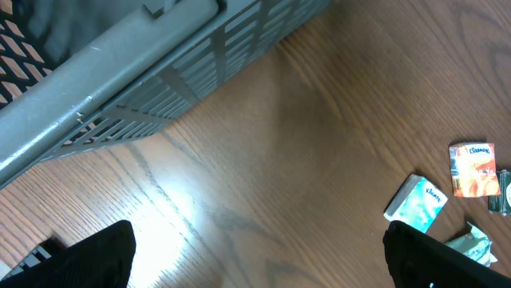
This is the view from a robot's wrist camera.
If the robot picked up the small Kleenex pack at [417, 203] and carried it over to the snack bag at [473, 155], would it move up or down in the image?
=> up
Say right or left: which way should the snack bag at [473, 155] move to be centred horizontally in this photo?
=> left
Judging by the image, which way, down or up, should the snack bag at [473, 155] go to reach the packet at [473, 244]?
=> down
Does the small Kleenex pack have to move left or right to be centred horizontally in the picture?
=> left
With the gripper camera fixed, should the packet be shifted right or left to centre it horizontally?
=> left
